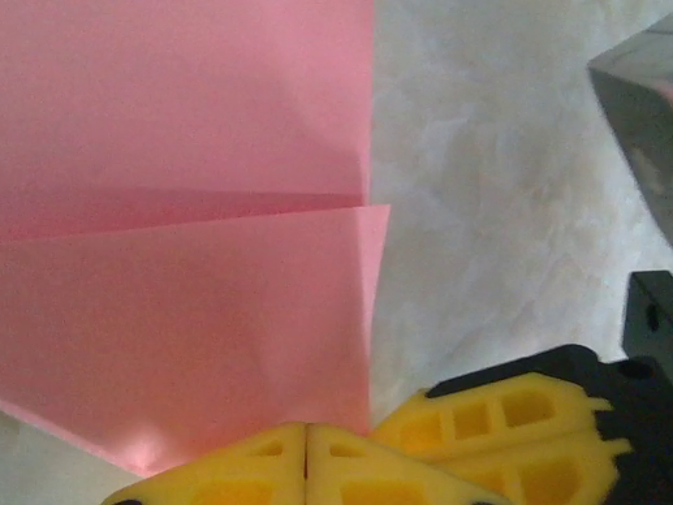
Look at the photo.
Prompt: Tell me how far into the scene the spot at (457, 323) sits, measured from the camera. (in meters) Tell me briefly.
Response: From the lens, the spot at (457, 323) is about 0.155 m away.

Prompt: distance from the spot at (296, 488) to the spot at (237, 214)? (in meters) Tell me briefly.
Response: The straight-line distance between the spot at (296, 488) and the spot at (237, 214) is 0.049 m.

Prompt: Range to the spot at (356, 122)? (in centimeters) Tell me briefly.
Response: The camera is separated from the spot at (356, 122) by 11.4 cm.

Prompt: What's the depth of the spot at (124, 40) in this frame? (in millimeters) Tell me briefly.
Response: The depth of the spot at (124, 40) is 76 mm.

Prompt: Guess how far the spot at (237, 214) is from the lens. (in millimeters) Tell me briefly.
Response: Looking through the camera, the spot at (237, 214) is about 94 mm away.

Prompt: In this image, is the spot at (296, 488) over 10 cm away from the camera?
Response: no

